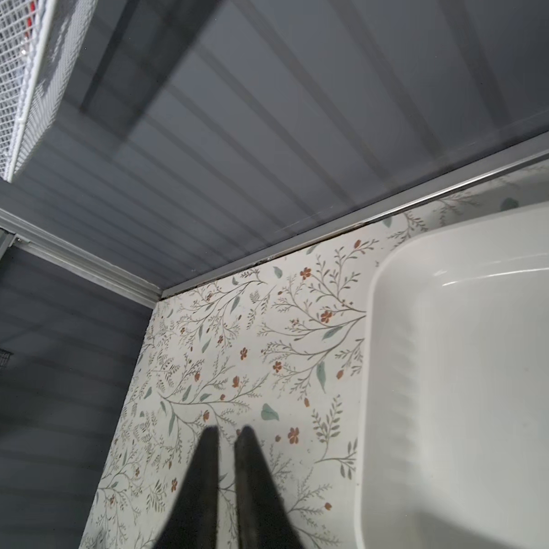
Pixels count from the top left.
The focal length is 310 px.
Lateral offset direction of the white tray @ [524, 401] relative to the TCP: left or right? right
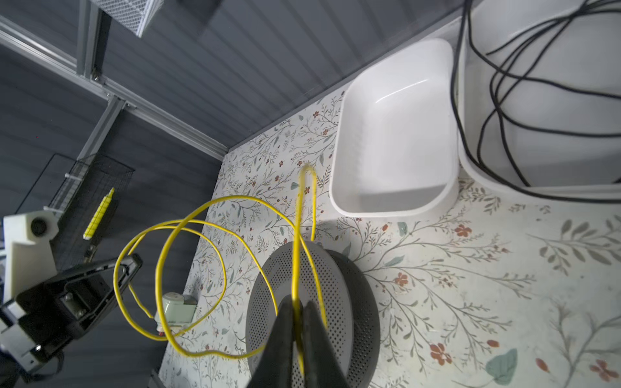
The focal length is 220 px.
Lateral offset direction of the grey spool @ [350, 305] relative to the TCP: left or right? right
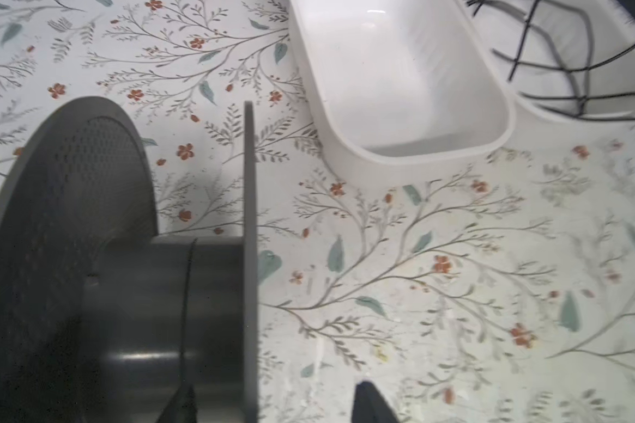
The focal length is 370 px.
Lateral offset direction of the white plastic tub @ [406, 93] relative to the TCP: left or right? right
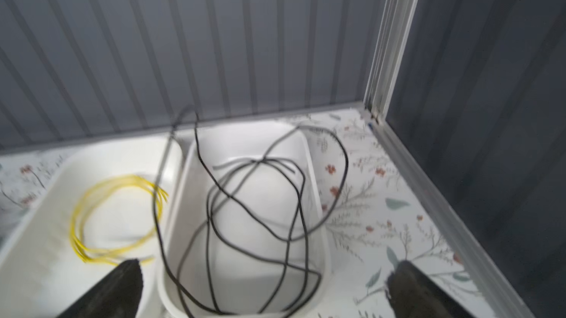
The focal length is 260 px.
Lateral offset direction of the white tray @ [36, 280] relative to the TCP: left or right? left
